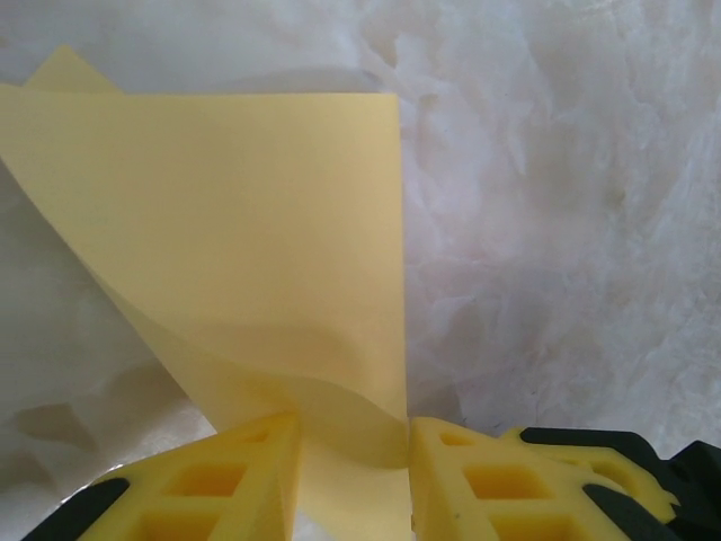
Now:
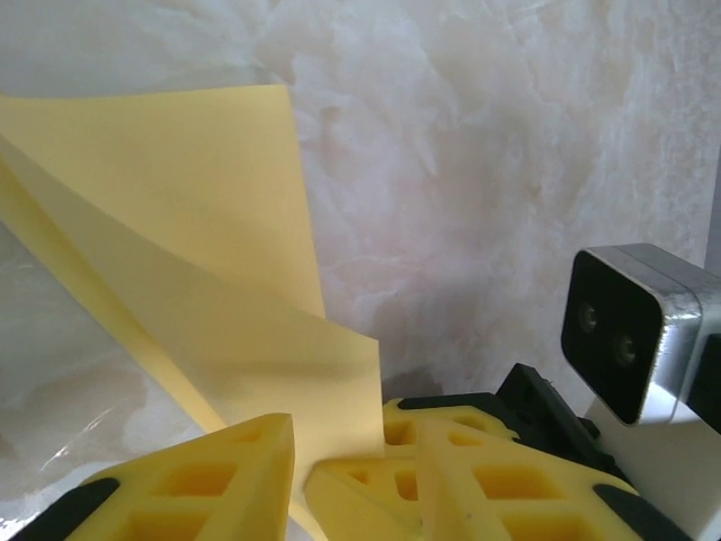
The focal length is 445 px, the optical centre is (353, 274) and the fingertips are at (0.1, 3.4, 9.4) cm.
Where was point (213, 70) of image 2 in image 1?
[318, 46]
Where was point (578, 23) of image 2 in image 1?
[680, 18]
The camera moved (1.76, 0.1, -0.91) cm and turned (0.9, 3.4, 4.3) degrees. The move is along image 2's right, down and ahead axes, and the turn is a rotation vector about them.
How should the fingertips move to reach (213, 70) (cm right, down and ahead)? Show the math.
Match in image 1: (318, 46)
Lens distortion: small
With the camera's turn undone = (318, 46) rotated by (-0.9, -3.4, -4.3) degrees = (275, 57)
Parallax in x = 275 - 213 = 62 px
Pixels from centre = 275 - 353 = -78 px
Depth = (focal length * move right - pixels from centre * move ahead) / parallax = (445 * 1.76 - (-78) * (-0.91)) / 62 = (783.2 - 70.98) / 62 = 712.22 / 62 = 11.5 cm
Right of the camera = (x - centre x) * depth / focal length = (213 - 353) * 11.5 / 445 = -3.6 cm
Down from the camera = (y - centre y) * depth / focal length = (70 - 274) * 11.5 / 445 = -5.3 cm
Offset = (right, down, depth) - fingertips = (-3.6, -5.3, 11.5) - (0.1, 3.4, 9.4) = (-3.7, -8.7, 2.1) cm
Would closing now pinch that exact spot? no
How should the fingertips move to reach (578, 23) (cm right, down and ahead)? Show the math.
Match in image 1: (680, 18)
Lens distortion: small
With the camera's turn undone = (680, 18) rotated by (-0.9, -3.4, -4.3) degrees = (620, 15)
Parallax in x = 620 - 578 = 42 px
Pixels from centre = 620 - 353 = 267 px
Depth = (focal length * move right - pixels from centre * move ahead) / parallax = (445 * 1.76 - 267 * (-0.91)) / 42 = (783.2 - (-242.97)) / 42 = 1026.17 / 42 = 24.4 cm
Right of the camera: about 12.5 cm
Down from the camera: about -13.9 cm
Offset = (right, down, depth) - fingertips = (12.5, -13.9, 24.4) - (0.1, 3.4, 9.4) = (12.4, -17.3, 15.0) cm
Would closing now pinch that exact spot? no
